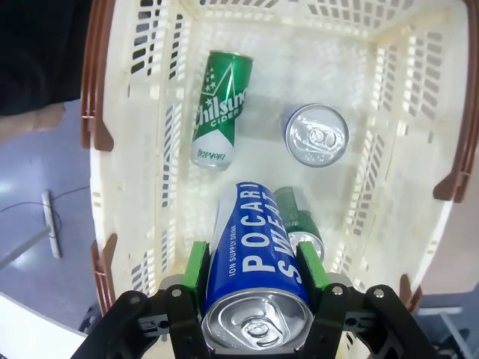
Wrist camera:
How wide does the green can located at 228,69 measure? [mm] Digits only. 46
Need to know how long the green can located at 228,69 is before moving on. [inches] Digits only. 5.1
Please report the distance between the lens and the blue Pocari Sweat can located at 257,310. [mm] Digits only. 102
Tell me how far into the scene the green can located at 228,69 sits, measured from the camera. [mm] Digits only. 271
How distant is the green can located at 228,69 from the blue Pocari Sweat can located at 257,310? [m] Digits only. 0.243
